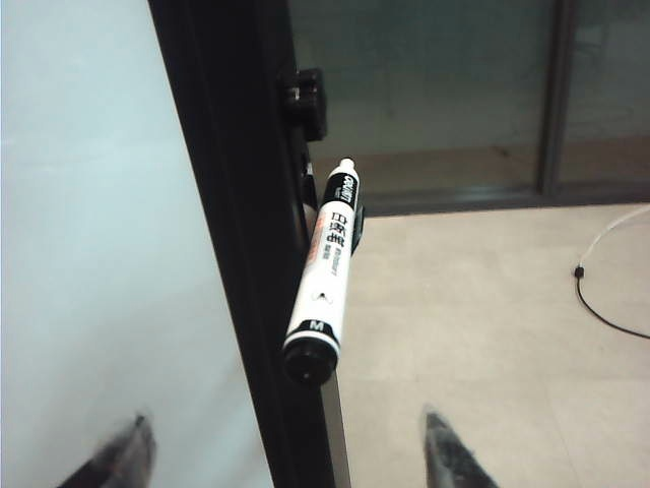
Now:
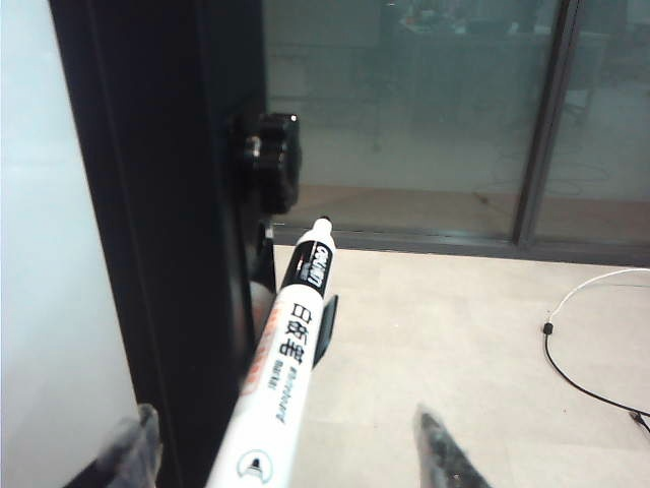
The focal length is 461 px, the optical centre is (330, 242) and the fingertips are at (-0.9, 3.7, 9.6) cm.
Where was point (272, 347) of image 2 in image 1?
[322, 237]
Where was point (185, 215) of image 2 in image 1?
[255, 147]
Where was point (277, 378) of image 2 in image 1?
[328, 254]
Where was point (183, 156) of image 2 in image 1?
[251, 104]
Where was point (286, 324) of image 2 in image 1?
[329, 224]
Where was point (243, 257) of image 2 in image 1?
[295, 178]
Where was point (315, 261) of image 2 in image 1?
[344, 186]
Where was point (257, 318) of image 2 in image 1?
[308, 224]
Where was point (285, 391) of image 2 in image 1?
[335, 260]
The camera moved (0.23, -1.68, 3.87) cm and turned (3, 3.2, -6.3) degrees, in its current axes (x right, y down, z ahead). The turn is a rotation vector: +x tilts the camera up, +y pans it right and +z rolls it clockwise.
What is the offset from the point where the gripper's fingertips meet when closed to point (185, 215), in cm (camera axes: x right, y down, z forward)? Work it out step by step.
Match in image 1: (255, 147)
Lens distortion: small
Corrected for the turn = (255, 147) rotated by (-3, -3.2, 6.3) degrees = (239, 162)
Parallax in x = 239 - 185 = 54 px
Pixels from centre = 239 - 330 = -91 px
Depth = (focal length * move right - pixels from centre * move ahead) / parallax = (461 * 0.23 - (-91) * 3.87) / 54 = (106.03 - (-352.17)) / 54 = 458.2 / 54 = 8.5 cm
Right of the camera = (x - centre x) * depth / focal length = (185 - 330) * 8.5 / 461 = -2.7 cm
Down from the camera = (y - centre y) * depth / focal length = (215 - 242) * 8.5 / 461 = -0.5 cm
Offset = (right, down, depth) - fingertips = (-2.7, -0.5, 8.5) - (-0.9, 3.7, 9.6) = (-1.8, -4.2, -1.1) cm
Would the fingertips close on that exact spot? no
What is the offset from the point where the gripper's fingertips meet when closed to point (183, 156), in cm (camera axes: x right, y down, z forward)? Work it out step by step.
Match in image 1: (251, 104)
Lens distortion: small
Corrected for the turn = (251, 104) rotated by (-3, -3.2, 6.3) degrees = (240, 119)
Parallax in x = 240 - 183 = 57 px
Pixels from centre = 240 - 330 = -90 px
Depth = (focal length * move right - pixels from centre * move ahead) / parallax = (461 * 0.23 - (-90) * 3.87) / 57 = (106.03 - (-348.3)) / 57 = 454.33 / 57 = 8.0 cm
Right of the camera = (x - centre x) * depth / focal length = (183 - 330) * 8.0 / 461 = -2.6 cm
Down from the camera = (y - centre y) * depth / focal length = (156 - 242) * 8.0 / 461 = -1.5 cm
Offset = (right, down, depth) - fingertips = (-2.6, -1.5, 8.0) - (-0.9, 3.7, 9.6) = (-1.7, -5.2, -1.6) cm
Would the fingertips close on that exact spot? no
